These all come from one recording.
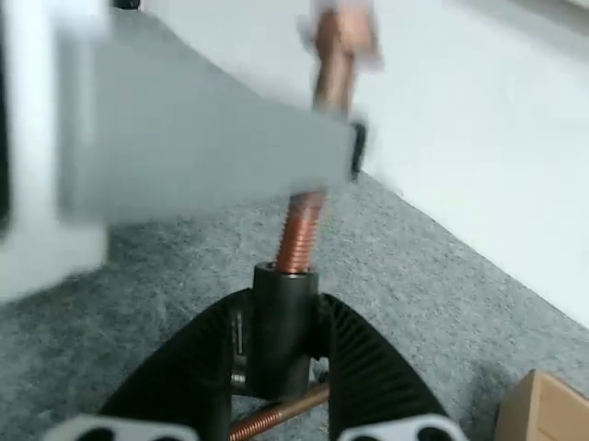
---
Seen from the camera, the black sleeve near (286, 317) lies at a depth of 10.8 cm.
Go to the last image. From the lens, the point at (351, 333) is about 10.3 cm away.
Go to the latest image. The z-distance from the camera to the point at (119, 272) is 25.6 cm.
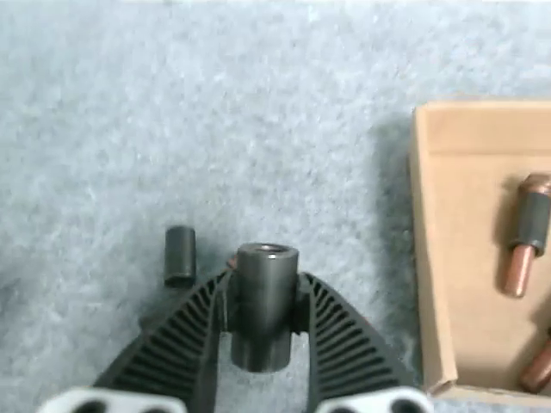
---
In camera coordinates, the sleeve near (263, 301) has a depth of 10.7 cm.
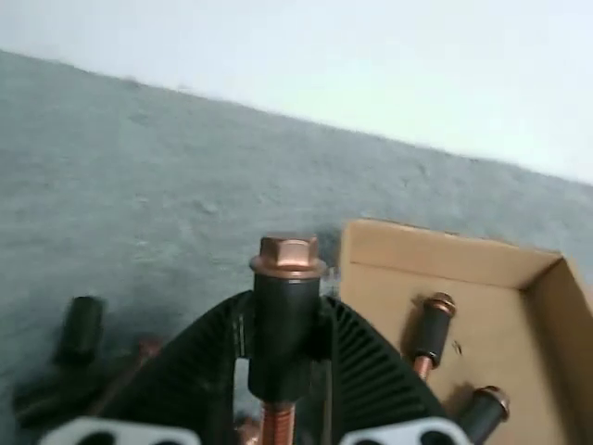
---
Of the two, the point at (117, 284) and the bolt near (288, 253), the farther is the point at (117, 284).
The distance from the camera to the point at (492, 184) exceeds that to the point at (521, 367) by 14.0 cm.
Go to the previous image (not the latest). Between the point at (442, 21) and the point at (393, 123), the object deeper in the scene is the point at (442, 21).
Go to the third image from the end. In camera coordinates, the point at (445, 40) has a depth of 42.2 cm.
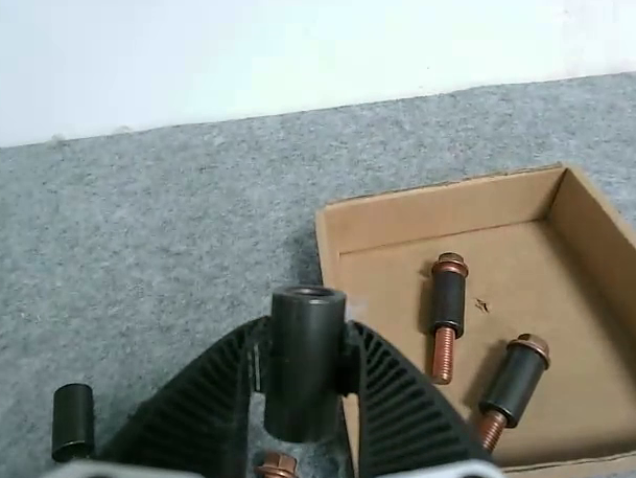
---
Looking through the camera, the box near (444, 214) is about 28.5 cm away.
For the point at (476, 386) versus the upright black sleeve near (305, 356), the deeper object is the point at (476, 386).
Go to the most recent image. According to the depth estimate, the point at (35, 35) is 38.6 cm from the camera.
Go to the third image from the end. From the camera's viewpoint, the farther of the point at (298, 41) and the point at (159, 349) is the point at (298, 41).
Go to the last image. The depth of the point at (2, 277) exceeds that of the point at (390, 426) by 24.5 cm.
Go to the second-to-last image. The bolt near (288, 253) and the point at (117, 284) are 19.4 cm apart.
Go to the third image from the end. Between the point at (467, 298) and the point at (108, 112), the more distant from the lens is the point at (108, 112).
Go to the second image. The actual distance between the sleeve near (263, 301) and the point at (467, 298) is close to 14.3 cm.
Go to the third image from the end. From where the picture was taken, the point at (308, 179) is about 26.0 cm away.
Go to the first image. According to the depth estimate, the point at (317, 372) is 25.4 cm from the camera.
